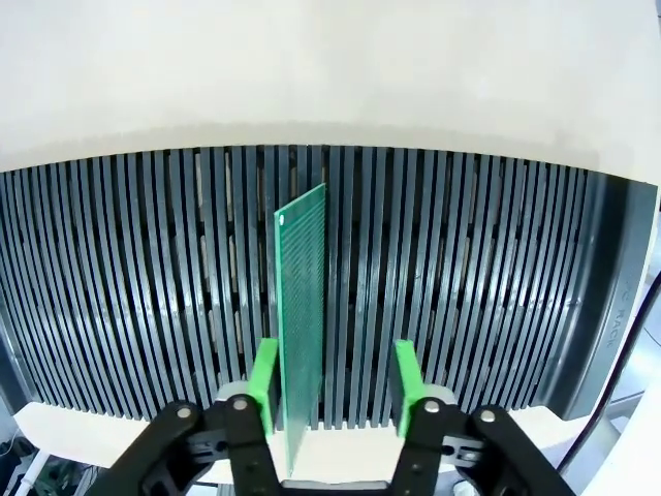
The depth of pixel (436, 78) is 7.2in.
The distance separating pixel (548, 95) and pixel (296, 50) is roughly 6.1in.
Taking depth into account, pixel (394, 241) and pixel (436, 78) are 3.7in apart.
Along the camera's viewing axis, pixel (143, 466) is 2.9in out.
The real-world distance between pixel (311, 367) and pixel (143, 466) is approximately 4.7in.
In this image, the depth of pixel (548, 95) is roughly 7.4in.
